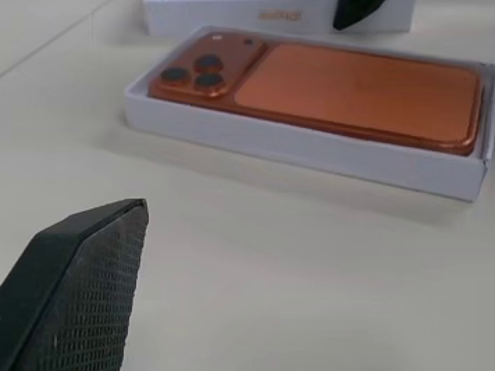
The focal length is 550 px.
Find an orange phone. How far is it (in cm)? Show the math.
Position in the image: (327, 89)
Edges: (170, 63), (479, 113)
Size in the image = sqrt((479 - 170)^2 + (113 - 63)^2) = 313 px
Physical size ≈ 15.4 cm
Depth = focal length * physical size / size in the image = 550 * 15.4 / 313 = 27.1 cm
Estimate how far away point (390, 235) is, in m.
0.21
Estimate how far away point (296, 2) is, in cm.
35.1
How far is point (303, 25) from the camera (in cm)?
36.2
